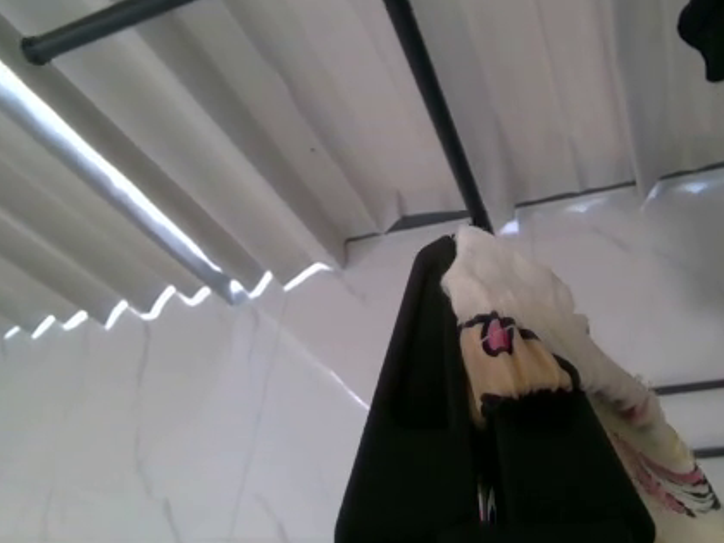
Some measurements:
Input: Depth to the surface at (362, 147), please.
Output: About 61.7 inches.
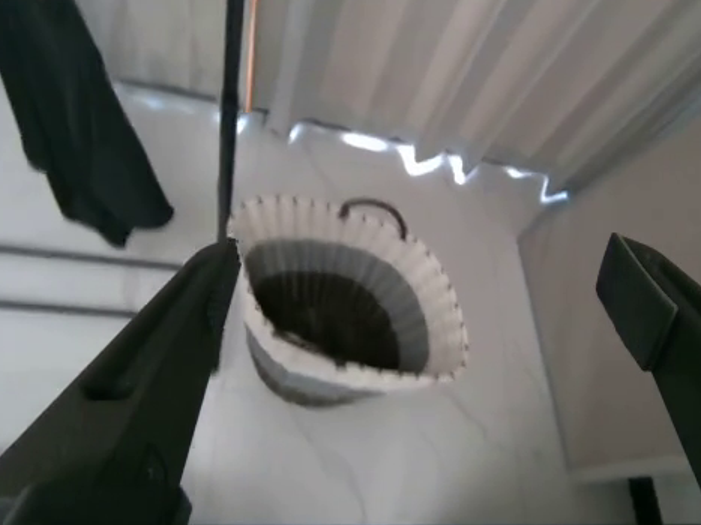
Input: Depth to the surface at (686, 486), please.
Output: About 45.7 inches.
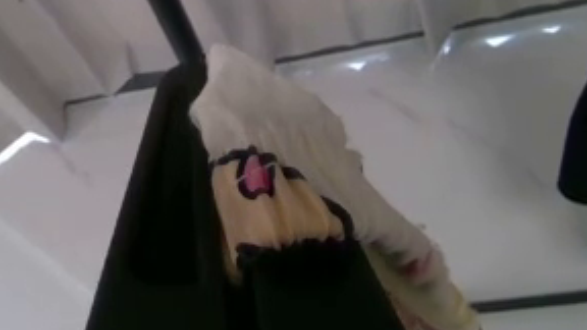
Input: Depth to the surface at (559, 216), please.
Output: About 51.7 inches.
